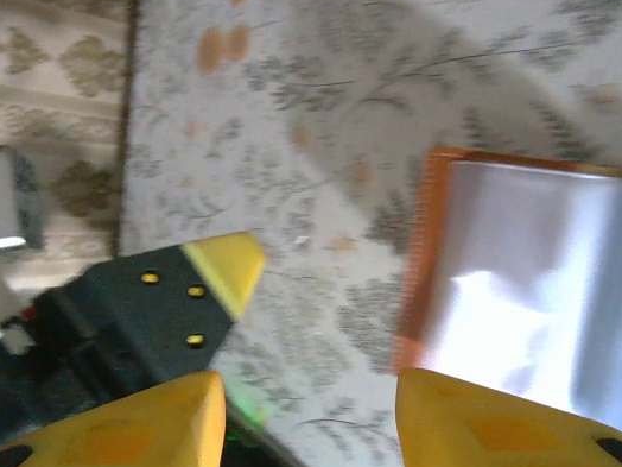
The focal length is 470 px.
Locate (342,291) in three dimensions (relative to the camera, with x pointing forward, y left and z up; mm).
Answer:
(281, -19, -35)

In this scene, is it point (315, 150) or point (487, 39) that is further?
point (315, 150)

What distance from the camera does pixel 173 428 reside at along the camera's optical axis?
0.069 metres

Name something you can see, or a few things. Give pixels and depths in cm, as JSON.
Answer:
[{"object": "holder", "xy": [563, 277], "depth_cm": 19.0}]

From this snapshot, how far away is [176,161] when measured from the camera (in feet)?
1.378

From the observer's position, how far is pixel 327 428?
0.964 ft

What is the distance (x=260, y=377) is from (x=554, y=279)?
22.0 centimetres

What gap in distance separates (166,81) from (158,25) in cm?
6.0

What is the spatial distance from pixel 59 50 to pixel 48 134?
0.093m

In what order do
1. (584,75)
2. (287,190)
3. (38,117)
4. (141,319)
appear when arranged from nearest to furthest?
1. (141,319)
2. (584,75)
3. (287,190)
4. (38,117)

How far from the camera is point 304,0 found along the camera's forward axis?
0.295 metres

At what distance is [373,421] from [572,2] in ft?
0.747

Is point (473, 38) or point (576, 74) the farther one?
point (473, 38)

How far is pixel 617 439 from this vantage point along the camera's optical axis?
0.213 feet

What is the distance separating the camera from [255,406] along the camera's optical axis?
0.346 metres

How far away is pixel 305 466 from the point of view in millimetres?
309

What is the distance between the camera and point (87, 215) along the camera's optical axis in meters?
0.553

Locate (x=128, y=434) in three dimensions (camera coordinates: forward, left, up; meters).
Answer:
(0.072, 0.028, -0.031)
